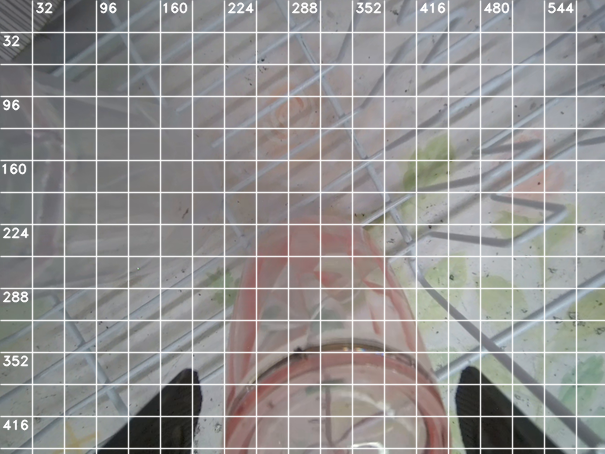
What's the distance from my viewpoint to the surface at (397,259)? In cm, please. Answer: 18.8 centimetres
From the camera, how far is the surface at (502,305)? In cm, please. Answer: 18.4 centimetres
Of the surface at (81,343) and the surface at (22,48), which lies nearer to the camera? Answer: the surface at (22,48)
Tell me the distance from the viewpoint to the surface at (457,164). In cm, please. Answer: 18.0 centimetres
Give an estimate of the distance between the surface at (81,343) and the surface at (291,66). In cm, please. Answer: 19.5 centimetres
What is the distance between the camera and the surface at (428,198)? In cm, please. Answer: 18.3 centimetres
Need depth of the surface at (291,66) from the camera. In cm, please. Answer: 18.5 centimetres
